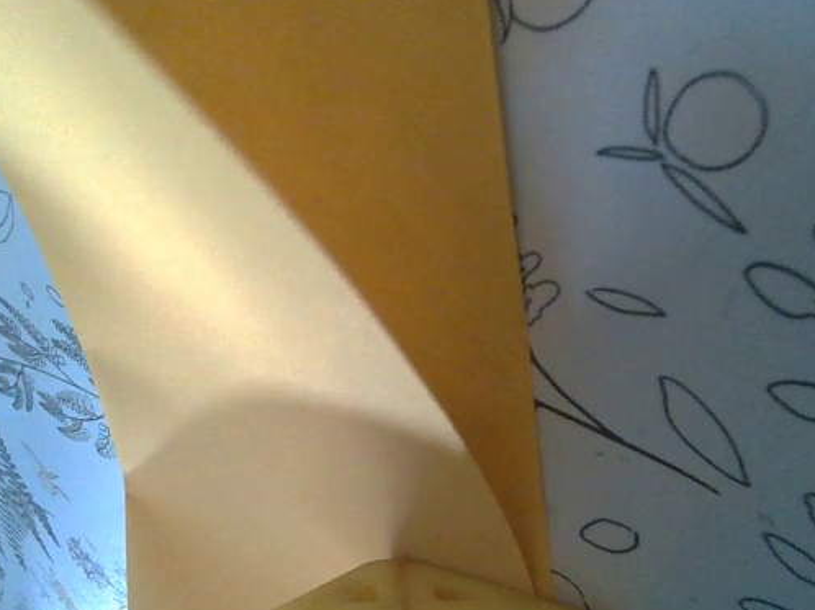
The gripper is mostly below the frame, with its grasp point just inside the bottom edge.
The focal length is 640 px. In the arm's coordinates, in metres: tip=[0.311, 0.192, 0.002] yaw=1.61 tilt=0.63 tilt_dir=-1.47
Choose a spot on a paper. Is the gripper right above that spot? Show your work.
Paper: pixel (290, 453)
Going straight down, the gripper lands at: (413, 589)
Offset right in the image ≈ -0.019 m
Offset up in the image ≈ 0.019 m
Image right, in the arm's axes = (cos(yaw), sin(yaw)) = (cos(1.61), sin(1.61)) = (-0.039, 0.999)
Image up, in the arm's axes = (-sin(yaw), cos(yaw)) = (-0.999, -0.039)
Move = offset right × image right + offset up × image up = -0.019 × (-0.039, 0.999) + 0.019 × (-0.999, -0.039) = (-0.018, -0.020) m
Goal = tip + move = (0.311, 0.192) + (-0.018, -0.020) = (0.293, 0.172) m
Distance to move = √((-0.018)² + (-0.020)²) = 0.027 m
Lined up (within 0.02 m)? 0.027 ≥ 0.02, so no
